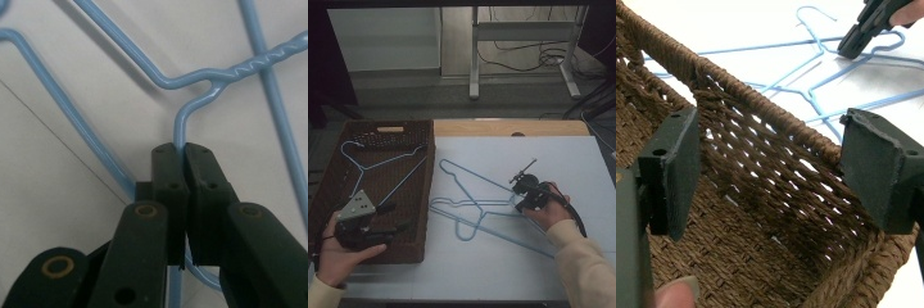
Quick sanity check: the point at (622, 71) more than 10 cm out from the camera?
Yes
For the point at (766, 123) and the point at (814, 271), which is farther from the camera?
Checking the point at (766, 123) against the point at (814, 271), the farther from the camera turns out to be the point at (814, 271).
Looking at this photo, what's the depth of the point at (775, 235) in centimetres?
The camera sees the point at (775, 235) at a depth of 22.5 cm.
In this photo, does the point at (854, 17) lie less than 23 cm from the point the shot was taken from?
No
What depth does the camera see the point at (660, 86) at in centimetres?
In this image, the depth of the point at (660, 86) is roughly 22.9 cm.
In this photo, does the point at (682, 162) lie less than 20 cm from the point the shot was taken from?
Yes
